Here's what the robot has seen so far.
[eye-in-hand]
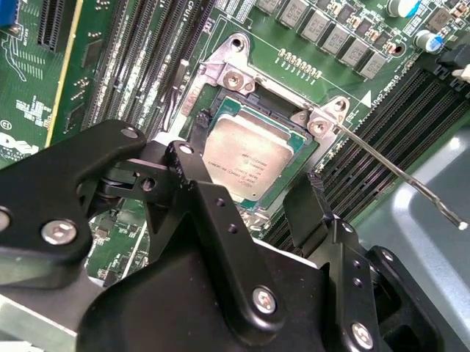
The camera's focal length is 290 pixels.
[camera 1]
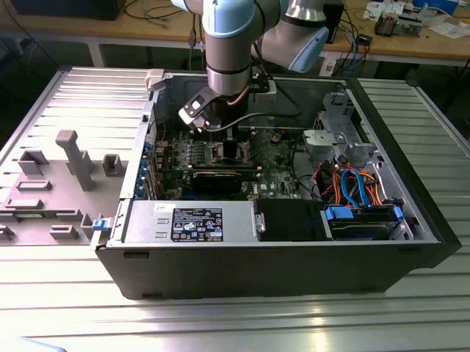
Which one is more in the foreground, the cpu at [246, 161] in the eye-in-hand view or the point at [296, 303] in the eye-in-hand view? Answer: point at [296, 303] in the eye-in-hand view
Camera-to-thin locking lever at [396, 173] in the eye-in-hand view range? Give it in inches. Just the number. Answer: 4.0
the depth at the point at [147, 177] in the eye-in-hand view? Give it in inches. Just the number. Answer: 4.0
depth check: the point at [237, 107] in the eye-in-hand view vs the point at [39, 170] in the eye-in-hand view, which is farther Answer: point at [237, 107] in the eye-in-hand view
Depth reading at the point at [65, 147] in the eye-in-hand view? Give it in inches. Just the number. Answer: 3.2
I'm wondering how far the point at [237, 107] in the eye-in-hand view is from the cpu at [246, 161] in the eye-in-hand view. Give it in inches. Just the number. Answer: 1.1
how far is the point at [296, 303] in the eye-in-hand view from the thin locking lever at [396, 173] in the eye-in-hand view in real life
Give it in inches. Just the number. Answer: 2.4
